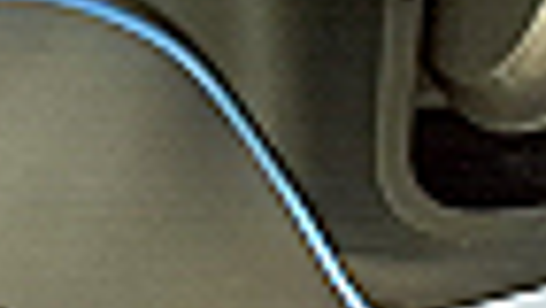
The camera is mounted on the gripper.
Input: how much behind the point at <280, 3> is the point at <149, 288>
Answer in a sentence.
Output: The point at <149, 288> is farther by 1.2 inches.
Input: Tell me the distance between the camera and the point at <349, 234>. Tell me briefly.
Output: Looks like 8.8 inches.
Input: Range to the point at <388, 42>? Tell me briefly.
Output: About 6.8 inches from the camera.
